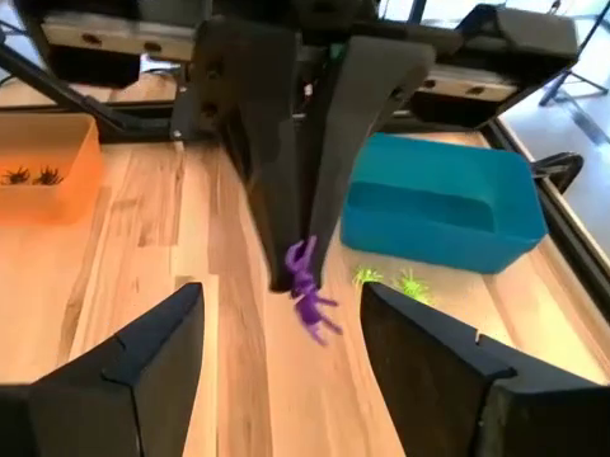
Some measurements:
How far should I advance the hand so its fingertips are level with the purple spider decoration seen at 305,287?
1.3 cm.
